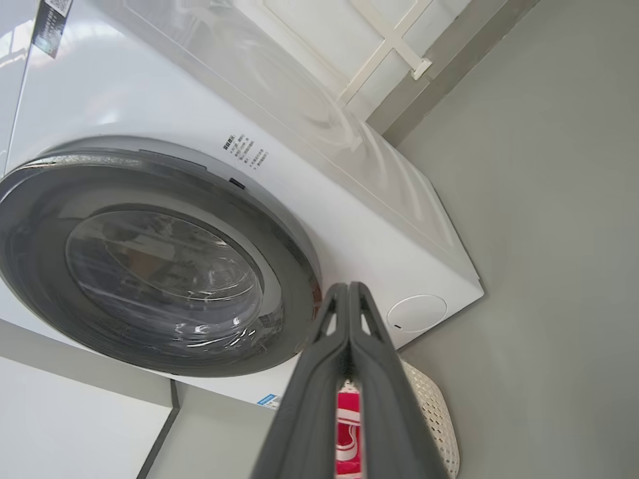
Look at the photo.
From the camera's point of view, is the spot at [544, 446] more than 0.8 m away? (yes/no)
no
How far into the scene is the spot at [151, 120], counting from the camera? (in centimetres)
36.0 cm
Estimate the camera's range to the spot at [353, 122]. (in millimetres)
647 mm
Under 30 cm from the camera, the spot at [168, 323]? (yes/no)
no
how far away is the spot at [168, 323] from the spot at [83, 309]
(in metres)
0.133 m
